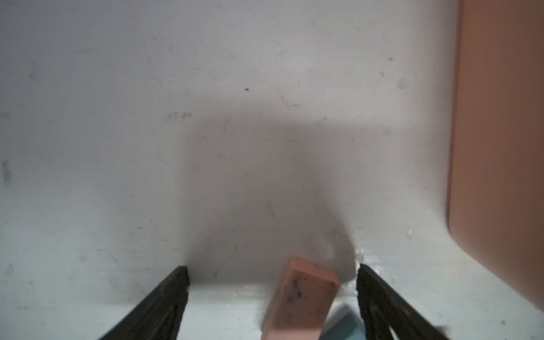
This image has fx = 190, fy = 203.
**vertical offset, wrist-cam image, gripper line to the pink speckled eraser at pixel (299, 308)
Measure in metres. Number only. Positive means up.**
-0.008

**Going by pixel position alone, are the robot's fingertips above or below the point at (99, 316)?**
Above

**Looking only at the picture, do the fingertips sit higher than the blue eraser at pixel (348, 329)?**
Yes

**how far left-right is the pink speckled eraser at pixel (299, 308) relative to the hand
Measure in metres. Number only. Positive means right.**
0.013

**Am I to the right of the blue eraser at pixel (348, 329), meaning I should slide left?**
No

